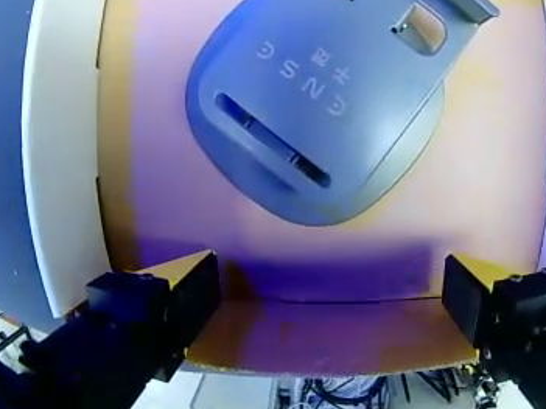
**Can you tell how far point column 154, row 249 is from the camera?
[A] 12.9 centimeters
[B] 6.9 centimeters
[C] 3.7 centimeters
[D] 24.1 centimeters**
[A] 12.9 centimeters

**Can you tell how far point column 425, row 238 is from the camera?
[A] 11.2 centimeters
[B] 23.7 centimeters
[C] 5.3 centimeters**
[A] 11.2 centimeters

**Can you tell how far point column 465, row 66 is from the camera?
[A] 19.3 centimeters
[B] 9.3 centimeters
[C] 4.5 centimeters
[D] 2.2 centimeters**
[B] 9.3 centimeters

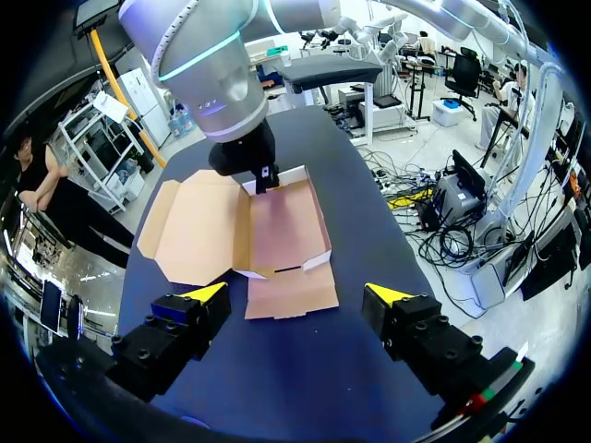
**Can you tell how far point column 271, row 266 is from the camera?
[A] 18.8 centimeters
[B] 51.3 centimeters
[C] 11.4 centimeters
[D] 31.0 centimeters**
[D] 31.0 centimeters

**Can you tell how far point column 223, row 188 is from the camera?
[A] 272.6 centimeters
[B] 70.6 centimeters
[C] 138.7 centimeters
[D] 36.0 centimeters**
[D] 36.0 centimeters

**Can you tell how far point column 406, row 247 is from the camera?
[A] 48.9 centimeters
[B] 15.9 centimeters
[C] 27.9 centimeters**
[C] 27.9 centimeters

